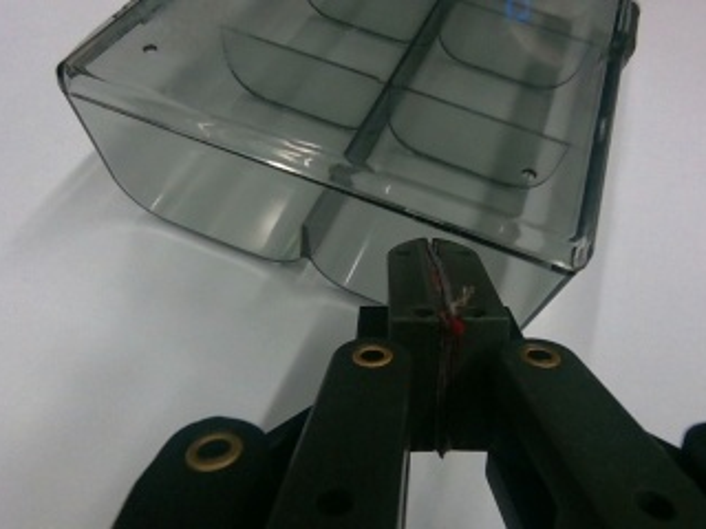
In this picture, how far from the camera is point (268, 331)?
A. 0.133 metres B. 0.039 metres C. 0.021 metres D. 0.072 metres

A.

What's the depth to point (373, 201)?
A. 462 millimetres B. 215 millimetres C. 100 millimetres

C.

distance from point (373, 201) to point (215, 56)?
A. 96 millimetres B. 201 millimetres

A.

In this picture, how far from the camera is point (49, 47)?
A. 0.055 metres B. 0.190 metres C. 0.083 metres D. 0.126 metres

B.

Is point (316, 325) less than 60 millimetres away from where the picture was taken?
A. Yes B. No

B.

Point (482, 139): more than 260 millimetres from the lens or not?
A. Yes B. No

B.

